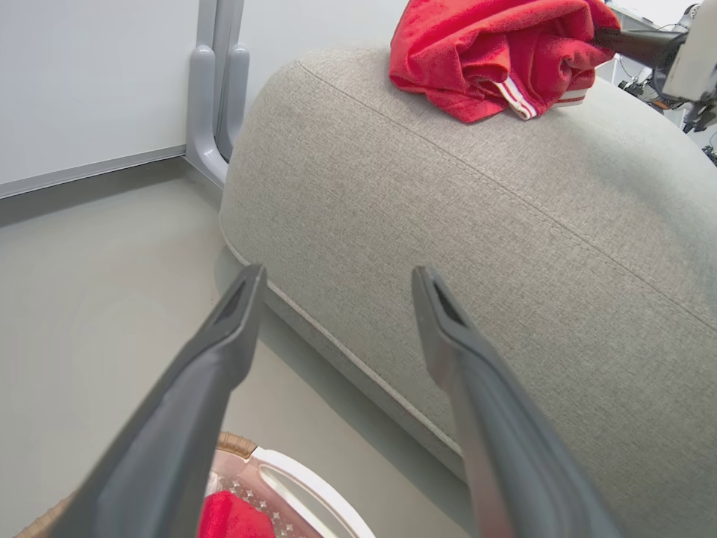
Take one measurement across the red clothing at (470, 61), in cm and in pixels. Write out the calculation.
Actual size ≈ 17.3 cm
Opposite edges: (390, 61), (605, 61)
Apparent size = 605 - 390 = 215 px
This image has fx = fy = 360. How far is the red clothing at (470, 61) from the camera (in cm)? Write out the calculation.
Distance = focal length × actual size / apparent size = 360 × 17.3 / 215 = 29.0 cm
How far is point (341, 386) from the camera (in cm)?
50.2
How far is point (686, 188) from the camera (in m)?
0.301
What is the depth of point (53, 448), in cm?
34.9
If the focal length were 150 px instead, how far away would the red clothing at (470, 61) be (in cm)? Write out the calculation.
Distance = focal length × actual size / apparent size = 150 × 17.3 / 215 = 12.1 cm
